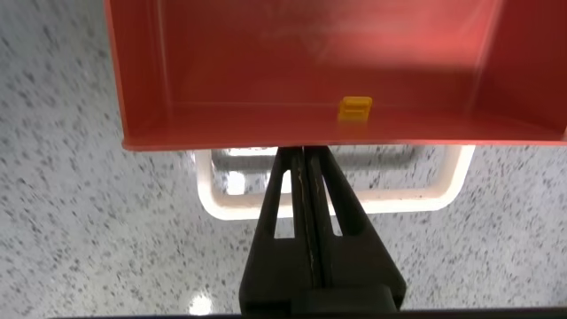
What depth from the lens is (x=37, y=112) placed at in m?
0.15

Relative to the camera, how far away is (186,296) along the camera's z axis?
213 millimetres

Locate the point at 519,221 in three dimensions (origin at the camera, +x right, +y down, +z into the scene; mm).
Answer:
(201, 52, 236)

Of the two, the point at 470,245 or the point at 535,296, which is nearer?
the point at 470,245

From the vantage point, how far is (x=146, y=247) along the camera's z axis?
192 millimetres

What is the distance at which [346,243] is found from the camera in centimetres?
7.8

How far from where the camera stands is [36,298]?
0.19 meters

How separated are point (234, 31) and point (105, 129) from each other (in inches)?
3.56

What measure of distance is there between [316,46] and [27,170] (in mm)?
177

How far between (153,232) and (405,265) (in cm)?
19.7

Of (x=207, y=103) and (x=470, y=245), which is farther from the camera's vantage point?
(x=470, y=245)

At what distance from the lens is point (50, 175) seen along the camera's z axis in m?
0.17

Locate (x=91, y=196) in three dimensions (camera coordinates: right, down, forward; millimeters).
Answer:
(-113, 23, 173)

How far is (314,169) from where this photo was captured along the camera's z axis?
10.3cm

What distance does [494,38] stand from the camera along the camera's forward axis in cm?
15.8

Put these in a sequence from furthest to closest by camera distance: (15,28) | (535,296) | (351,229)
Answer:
(535,296), (15,28), (351,229)

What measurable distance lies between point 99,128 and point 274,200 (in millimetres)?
121
